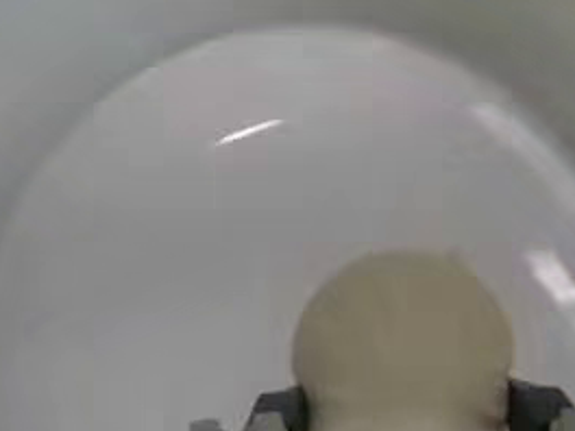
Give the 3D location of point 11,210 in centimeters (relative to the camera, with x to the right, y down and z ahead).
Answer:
(-12.8, -0.2, 35.7)

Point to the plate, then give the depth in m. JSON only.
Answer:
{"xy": [133, 262], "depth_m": 0.352}

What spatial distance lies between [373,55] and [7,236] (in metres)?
0.186

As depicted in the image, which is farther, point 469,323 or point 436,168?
point 436,168

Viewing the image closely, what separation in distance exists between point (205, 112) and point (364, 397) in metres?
0.176

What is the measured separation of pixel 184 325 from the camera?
1.168 feet

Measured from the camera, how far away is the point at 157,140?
1.131 feet

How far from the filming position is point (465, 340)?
0.223 metres

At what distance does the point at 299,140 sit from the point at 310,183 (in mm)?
22

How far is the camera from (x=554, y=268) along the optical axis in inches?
14.20

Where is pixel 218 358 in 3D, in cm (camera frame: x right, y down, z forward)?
(-3.2, 7.0, 35.8)

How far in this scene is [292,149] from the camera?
360 mm

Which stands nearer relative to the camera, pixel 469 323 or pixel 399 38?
pixel 469 323

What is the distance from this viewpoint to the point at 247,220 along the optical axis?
0.360m

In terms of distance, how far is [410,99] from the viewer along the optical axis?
0.354 metres

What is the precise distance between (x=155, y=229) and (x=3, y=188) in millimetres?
74

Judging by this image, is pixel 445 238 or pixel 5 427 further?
pixel 445 238

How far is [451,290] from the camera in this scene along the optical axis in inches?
9.00
